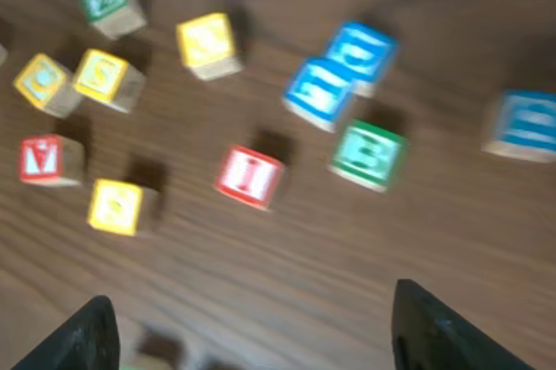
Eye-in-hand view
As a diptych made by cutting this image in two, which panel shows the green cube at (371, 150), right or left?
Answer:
right
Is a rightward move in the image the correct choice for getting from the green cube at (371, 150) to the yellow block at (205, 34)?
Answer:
no
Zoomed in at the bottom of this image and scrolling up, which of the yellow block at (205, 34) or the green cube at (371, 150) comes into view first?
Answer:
the green cube
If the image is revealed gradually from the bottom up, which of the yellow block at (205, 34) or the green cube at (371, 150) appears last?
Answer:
the yellow block
